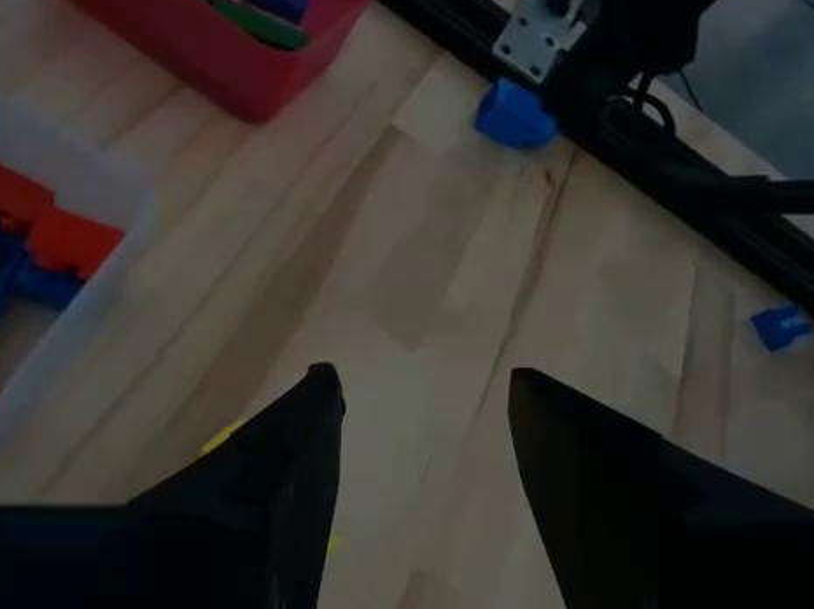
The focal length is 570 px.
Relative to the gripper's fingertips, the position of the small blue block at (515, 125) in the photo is higher.
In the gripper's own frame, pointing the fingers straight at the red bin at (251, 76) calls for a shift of 8.7 cm to the left and 6.5 cm up.
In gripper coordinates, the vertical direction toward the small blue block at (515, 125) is up.
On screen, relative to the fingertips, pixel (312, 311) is higher.
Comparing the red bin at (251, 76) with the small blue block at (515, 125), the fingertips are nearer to the red bin.
